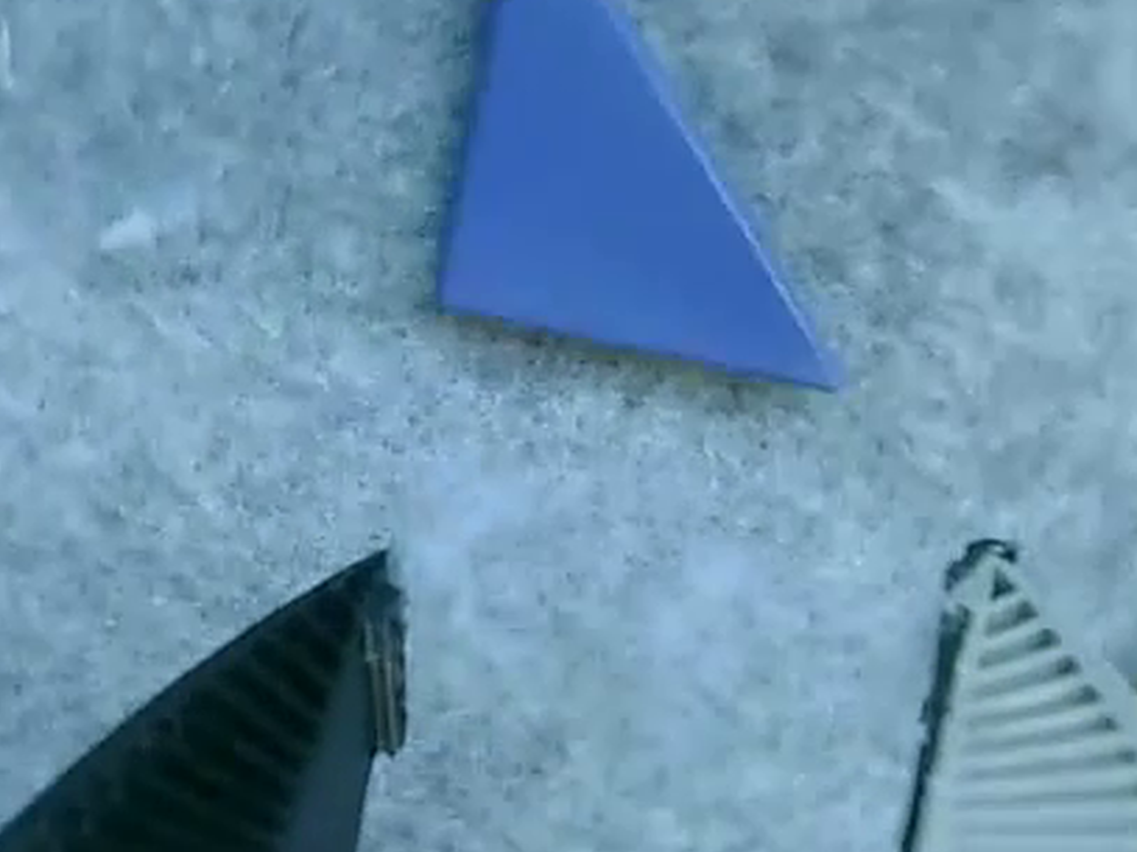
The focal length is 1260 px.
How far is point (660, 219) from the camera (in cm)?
13.5
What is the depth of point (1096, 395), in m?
0.151
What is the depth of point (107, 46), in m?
0.137
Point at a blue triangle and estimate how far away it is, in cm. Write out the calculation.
Location: (602, 199)
Opposite edges: (438, 268), (683, 123)
Size in the image = √((683 - 438)² + (268 - 123)²) = 285 px
True size ≈ 3.0 cm
Depth = focal length · true size / size in the image = 1260 · 3.0 / 285 = 13.3 cm
